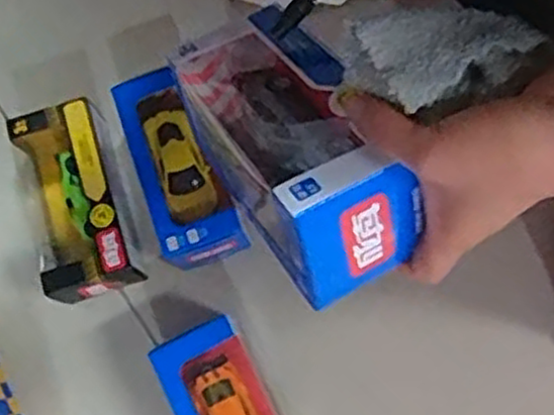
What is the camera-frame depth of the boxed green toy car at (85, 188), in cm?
69.4
